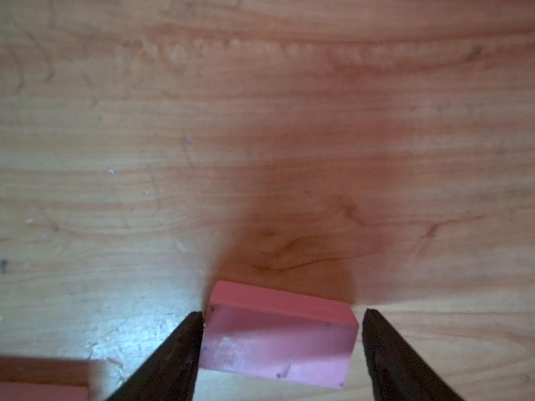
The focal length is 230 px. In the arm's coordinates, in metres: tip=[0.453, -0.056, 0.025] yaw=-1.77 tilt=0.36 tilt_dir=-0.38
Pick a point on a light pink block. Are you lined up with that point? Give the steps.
Light pink block: pixel (276, 347)
Going straight down, the gripper lands at: (286, 325)
Error right in the picture ≈ -0.005 m
Error up in the picture ≈ -0.003 m
Picture right, in the arm's axes = (cos(yaw), sin(yaw)) = (cos(-1.77), sin(-1.77)) = (-0.198, -0.980)
Picture up, in the arm's axes = (-sin(yaw), cos(yaw)) = (0.980, -0.198)
Move = error right × picture right + error up × picture up = -0.005 × (-0.198, -0.980) + (-0.003) × (0.980, -0.198) = (-0.002, 0.005) m
Target = tip + move = (0.453, -0.056) + (-0.002, 0.005) = (0.451, -0.051) m
Length of the move = √((-0.002)² + 0.005²) = 0.005 m
Lined up (within 0.02 m)? 0.005 < 0.02, so yes
